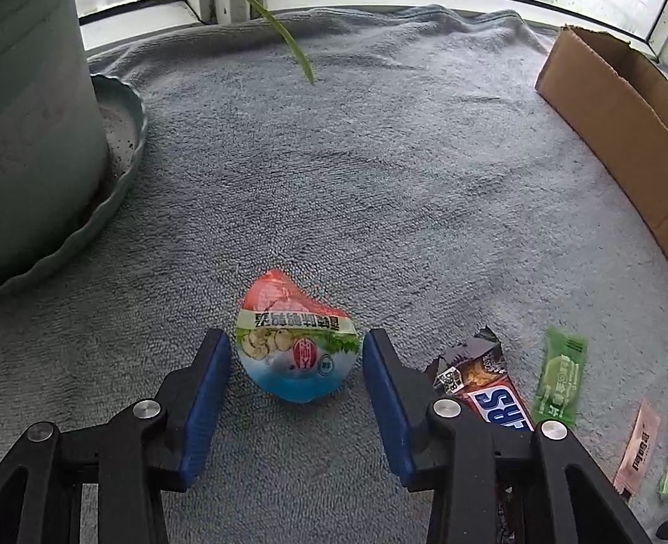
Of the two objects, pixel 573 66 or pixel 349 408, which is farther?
pixel 573 66

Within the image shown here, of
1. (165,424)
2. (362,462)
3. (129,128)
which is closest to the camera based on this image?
(165,424)

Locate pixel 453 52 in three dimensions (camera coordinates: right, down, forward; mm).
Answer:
(102, -174, 253)

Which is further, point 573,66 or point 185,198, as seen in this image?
point 573,66

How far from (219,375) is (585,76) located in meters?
0.29

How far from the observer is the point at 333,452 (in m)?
0.11

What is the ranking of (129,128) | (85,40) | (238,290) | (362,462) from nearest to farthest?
(362,462) < (238,290) < (129,128) < (85,40)

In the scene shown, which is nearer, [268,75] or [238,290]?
[238,290]

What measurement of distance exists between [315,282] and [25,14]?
0.14m

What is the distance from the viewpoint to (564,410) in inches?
4.93

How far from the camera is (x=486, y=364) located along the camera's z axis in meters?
0.12

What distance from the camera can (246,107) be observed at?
18.5cm

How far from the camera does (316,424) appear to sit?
11.7 centimetres

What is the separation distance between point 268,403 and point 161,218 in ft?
0.29

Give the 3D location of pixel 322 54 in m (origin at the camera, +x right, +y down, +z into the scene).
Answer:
(-0.005, -0.145, 0.219)

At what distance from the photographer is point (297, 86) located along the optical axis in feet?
0.66

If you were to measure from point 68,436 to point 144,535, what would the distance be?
0.124 ft

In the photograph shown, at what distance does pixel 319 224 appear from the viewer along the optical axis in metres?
0.15

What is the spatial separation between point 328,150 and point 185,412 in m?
0.14

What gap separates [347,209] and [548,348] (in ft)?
0.35

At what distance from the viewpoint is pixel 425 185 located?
174 mm

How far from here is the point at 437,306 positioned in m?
0.14

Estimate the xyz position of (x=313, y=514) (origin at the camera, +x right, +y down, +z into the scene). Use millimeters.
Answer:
(-5, 79, 102)
